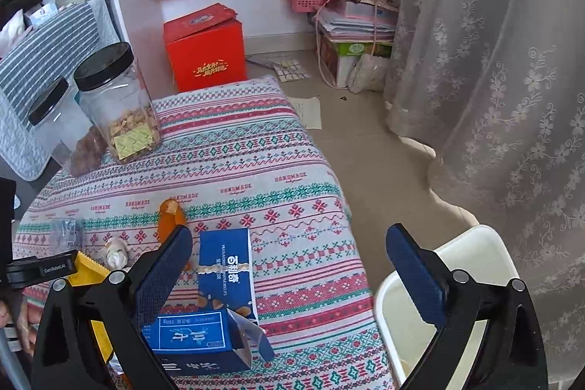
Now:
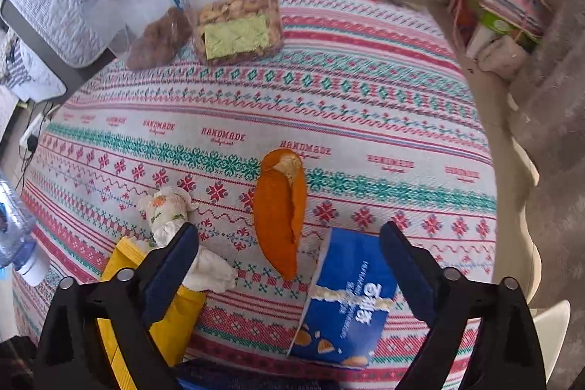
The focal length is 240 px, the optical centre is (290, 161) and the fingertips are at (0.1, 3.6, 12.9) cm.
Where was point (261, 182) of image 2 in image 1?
[160, 221]
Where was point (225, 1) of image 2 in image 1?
[123, 117]
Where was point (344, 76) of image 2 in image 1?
[200, 148]
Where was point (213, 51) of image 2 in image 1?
[122, 154]
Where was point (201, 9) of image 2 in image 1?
[110, 125]
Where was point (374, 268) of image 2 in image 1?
[230, 247]
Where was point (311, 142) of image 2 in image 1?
[186, 193]
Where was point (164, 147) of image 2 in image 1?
[106, 220]
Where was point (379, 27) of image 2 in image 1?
[224, 104]
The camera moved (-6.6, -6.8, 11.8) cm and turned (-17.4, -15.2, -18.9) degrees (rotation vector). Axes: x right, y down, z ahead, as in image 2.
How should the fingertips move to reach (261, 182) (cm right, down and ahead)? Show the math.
Match in image 1: (160, 221)
Lens distortion: large, but it mostly cancels out here
Without the rotation = (160, 221) rotated by (17.4, 15.2, 18.9) degrees = (234, 115)
Shift in y = 115 - 182 = -67 px
Pixels from centre = 115 - 161 = -46 px
Depth = (focal length × move down - pixels from centre × move ahead) / shift = (240 × (-6.8) - (-46) × 11.8) / (-67) = (-1632 - (-542.8)) / (-67) = -1089.2 / (-67) = 16.3 cm
Right of the camera = (x - centre x) × depth / focal length = (261 - 290) × 16.3 / 240 = -2.0 cm
Down from the camera = (y - centre y) × depth / focal length = (182 - 161) × 16.3 / 240 = 1.4 cm
Offset = (right, down, depth) - fingertips = (-2.0, 1.4, 16.3) - (0.1, 3.6, 12.9) = (-2.1, -2.2, 3.4) cm
If I closed now, would that point be between the fingertips? no
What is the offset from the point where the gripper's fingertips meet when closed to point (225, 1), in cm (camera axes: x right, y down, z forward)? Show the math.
Match in image 1: (123, 117)
Lens distortion: too large to triangulate
Depth by eye ≈ 16.3 cm
Right of the camera ≈ -5.5 cm
Down from the camera ≈ -13.4 cm
Offset = (right, down, depth) - fingertips = (-5.5, -13.4, 16.3) - (0.1, 3.6, 12.9) = (-5.6, -17.0, 3.4) cm
If I closed now, would that point be between the fingertips? no
